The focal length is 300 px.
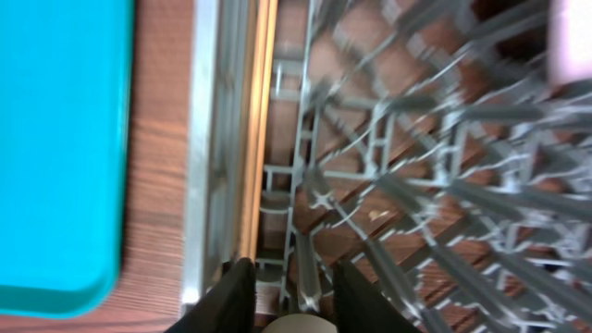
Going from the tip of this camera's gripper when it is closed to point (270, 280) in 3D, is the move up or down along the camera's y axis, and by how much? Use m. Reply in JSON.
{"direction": "down", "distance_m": 0.054}

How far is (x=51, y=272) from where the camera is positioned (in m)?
0.242

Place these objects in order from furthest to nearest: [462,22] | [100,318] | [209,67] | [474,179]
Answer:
[100,318] → [474,179] → [462,22] → [209,67]

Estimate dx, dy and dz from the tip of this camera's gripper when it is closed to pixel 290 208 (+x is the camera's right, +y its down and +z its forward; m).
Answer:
(-0.002, -0.003, 0.125)

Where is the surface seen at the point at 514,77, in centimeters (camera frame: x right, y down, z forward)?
(14.7, -5.8, 19.7)

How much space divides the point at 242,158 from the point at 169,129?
74 millimetres

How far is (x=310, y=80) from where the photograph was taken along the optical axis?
0.217m

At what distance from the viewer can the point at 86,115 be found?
0.222m

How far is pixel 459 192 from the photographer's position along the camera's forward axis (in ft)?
0.745

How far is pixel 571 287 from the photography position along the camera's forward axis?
0.243 meters

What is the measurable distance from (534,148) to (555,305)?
0.132 m

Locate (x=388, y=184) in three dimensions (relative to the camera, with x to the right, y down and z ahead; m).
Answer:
(0.072, 0.015, 0.226)

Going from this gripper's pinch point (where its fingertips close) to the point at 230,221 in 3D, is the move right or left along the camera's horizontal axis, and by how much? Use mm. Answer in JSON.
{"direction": "left", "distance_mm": 38}

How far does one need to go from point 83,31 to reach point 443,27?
0.844ft

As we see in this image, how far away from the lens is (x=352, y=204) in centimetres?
23.2

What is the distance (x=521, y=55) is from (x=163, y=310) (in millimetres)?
332

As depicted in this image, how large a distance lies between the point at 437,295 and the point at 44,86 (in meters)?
0.345

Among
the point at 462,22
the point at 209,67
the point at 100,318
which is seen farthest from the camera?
the point at 100,318

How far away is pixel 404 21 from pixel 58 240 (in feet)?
1.024

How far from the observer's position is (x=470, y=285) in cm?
24.1

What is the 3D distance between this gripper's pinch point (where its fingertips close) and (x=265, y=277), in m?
0.149

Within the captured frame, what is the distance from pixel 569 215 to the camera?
0.225 meters

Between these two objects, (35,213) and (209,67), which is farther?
(35,213)

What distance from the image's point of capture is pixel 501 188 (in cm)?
22.4

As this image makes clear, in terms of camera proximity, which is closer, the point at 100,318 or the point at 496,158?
the point at 496,158

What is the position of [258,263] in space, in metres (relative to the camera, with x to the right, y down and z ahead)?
(-0.027, 0.075, 0.230)
